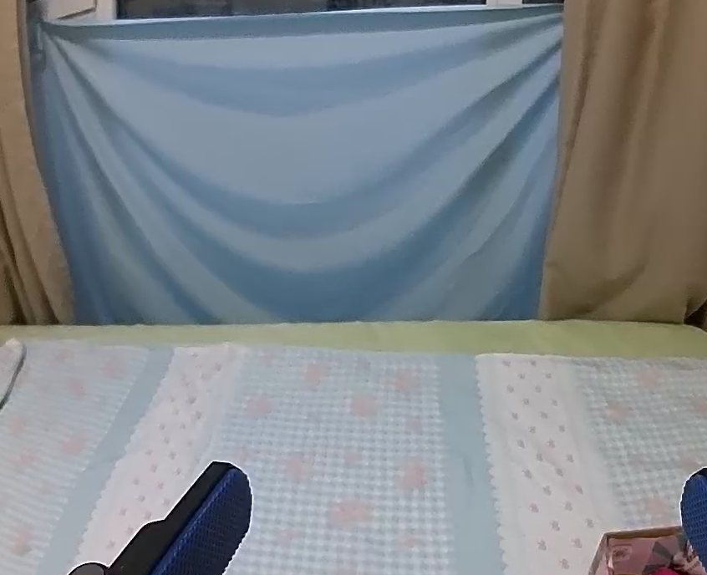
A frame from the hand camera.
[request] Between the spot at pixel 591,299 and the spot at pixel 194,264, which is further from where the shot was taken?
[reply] spot at pixel 194,264
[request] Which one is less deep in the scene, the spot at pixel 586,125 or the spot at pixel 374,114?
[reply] spot at pixel 586,125
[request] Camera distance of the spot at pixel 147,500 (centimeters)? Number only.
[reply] 68
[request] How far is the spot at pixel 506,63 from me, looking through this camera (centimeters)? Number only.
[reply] 85
